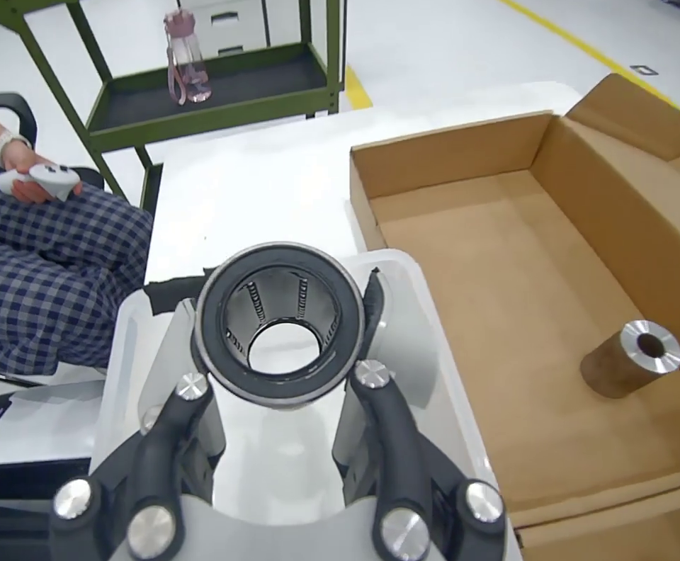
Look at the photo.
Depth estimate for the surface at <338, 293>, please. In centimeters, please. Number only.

10.9

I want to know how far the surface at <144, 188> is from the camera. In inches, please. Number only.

43.9

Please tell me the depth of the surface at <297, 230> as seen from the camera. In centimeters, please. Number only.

37.4

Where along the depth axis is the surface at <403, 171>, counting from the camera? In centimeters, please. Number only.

37.3

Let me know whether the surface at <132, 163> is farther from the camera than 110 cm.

Yes

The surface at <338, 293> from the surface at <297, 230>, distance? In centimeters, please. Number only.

27.6

